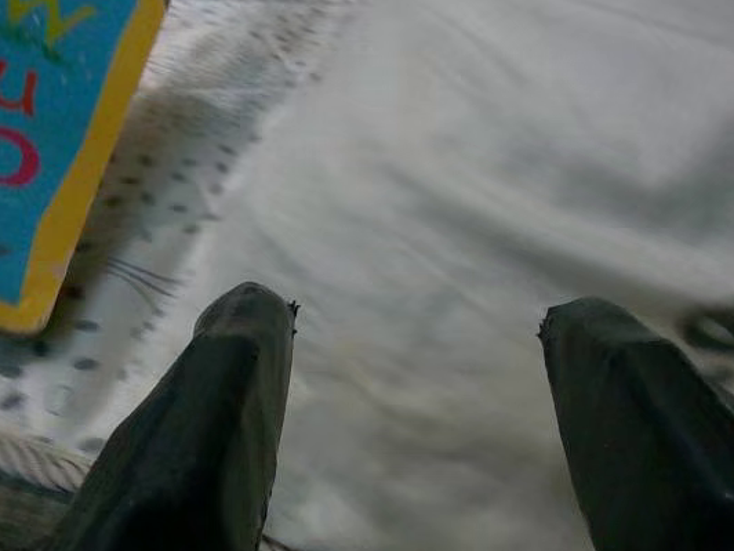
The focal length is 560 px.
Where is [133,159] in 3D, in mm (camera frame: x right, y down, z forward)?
(-116, -57, 280)

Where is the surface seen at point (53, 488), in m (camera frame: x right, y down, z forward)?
(-0.101, 0.068, 0.180)

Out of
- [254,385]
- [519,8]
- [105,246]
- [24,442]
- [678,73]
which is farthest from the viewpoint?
[105,246]

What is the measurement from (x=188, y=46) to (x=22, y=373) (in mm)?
235

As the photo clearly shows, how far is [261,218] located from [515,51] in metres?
0.080

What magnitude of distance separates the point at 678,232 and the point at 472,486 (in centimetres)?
7.1

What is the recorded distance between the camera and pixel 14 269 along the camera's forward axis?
21.1cm

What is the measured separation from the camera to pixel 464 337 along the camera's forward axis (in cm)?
12.7

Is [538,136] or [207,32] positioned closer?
[538,136]

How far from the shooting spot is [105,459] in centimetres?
6.2

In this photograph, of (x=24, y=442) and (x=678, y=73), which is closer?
(x=678, y=73)

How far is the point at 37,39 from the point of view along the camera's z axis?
0.743 feet

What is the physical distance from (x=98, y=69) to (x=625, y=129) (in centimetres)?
21.8

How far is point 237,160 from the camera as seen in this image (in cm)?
29.8

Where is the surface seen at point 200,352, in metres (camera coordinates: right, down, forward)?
(-0.021, 0.010, 0.072)

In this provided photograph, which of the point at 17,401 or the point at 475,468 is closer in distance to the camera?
the point at 475,468

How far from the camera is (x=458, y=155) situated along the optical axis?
132mm

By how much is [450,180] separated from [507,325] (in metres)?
0.036

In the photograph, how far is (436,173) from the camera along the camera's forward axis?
0.133 m

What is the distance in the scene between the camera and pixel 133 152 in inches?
11.15

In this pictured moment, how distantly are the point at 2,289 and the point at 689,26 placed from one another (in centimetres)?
23.1

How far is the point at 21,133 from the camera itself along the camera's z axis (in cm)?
22.0

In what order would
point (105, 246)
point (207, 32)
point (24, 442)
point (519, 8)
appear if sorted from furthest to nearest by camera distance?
point (207, 32) > point (105, 246) > point (24, 442) > point (519, 8)
